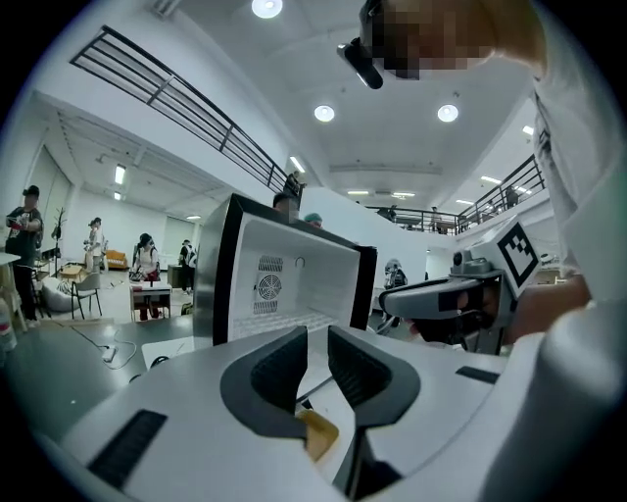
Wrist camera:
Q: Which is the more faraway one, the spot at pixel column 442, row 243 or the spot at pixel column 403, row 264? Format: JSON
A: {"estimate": "spot at pixel column 442, row 243"}
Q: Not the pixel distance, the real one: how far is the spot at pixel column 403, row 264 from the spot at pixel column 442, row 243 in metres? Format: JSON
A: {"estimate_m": 2.17}
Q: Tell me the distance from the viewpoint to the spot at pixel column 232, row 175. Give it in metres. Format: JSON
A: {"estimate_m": 2.36}
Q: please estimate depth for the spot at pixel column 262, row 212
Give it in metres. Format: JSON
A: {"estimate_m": 0.22}
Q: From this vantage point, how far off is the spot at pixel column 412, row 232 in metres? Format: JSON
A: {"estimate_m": 3.65}
